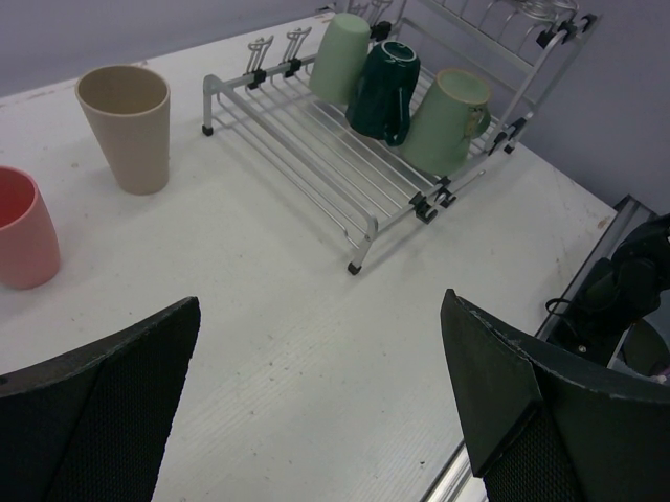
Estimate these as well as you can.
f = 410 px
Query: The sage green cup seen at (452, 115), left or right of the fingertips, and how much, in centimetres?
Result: 15.0 centimetres to the right.
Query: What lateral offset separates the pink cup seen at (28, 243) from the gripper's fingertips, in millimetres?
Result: 263 millimetres to the left.
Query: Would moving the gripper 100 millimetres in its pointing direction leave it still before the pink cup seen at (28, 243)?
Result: Yes.
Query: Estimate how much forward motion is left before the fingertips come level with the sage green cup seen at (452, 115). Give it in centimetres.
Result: 38.6 centimetres.
